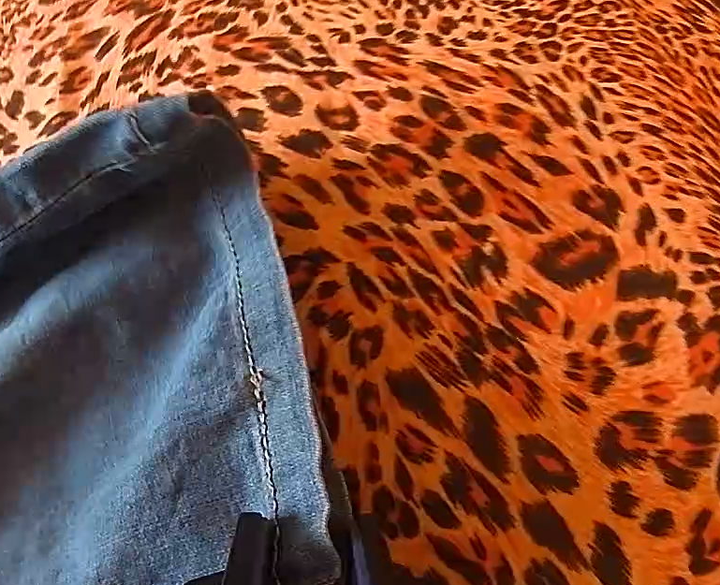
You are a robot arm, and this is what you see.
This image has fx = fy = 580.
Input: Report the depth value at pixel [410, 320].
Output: 0.179 m
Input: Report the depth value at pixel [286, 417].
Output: 0.136 m
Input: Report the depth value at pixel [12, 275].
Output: 0.160 m
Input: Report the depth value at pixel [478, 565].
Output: 0.146 m
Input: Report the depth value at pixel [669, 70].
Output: 0.237 m
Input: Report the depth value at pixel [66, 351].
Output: 0.150 m
